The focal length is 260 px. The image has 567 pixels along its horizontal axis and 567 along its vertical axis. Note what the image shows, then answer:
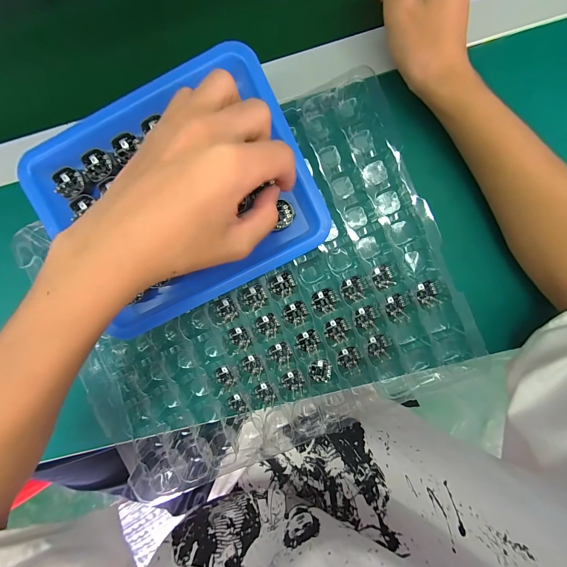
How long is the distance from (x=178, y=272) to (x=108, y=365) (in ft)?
0.667

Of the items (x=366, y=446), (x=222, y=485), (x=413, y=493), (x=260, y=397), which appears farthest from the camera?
(x=222, y=485)

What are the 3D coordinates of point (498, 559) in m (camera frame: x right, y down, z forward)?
(0.121, 0.155, 0.147)

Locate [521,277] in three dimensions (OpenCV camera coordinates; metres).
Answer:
(0.232, -0.006, 0.256)

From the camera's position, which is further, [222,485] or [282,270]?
[222,485]

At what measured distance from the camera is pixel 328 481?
0.271m

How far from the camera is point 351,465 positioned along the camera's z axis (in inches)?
9.86

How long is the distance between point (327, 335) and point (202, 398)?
0.146m

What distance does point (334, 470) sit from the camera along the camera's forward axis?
10.59 inches

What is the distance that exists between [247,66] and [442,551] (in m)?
0.370

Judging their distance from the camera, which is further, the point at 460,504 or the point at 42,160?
the point at 42,160

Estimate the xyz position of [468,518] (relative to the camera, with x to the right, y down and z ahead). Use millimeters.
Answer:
(115, 146, 162)

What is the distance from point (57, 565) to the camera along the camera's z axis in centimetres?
17.4

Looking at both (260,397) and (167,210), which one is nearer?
(167,210)

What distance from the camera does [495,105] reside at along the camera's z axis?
204 millimetres

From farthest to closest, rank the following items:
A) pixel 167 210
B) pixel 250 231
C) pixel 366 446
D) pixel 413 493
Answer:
pixel 366 446
pixel 413 493
pixel 250 231
pixel 167 210

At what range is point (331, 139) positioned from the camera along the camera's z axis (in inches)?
9.98

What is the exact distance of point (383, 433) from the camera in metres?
0.236

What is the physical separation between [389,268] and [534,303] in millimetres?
143

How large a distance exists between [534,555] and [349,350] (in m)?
0.165

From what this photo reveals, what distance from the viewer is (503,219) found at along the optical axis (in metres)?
0.242

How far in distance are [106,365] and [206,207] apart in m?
0.238

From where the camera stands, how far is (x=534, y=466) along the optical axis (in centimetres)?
19.2
